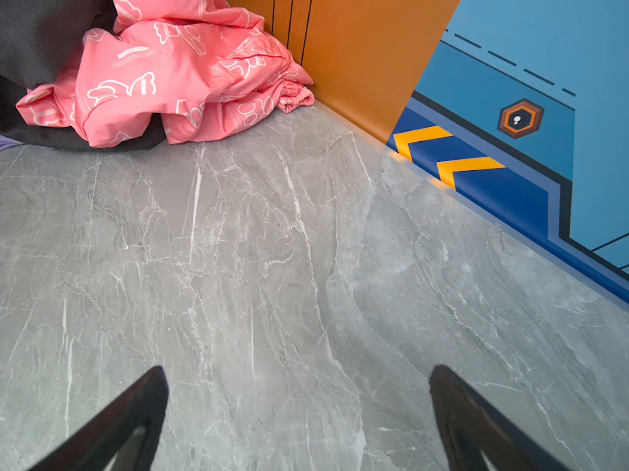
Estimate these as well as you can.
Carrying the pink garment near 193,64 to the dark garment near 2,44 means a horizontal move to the left in the frame.
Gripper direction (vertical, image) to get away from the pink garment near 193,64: down.
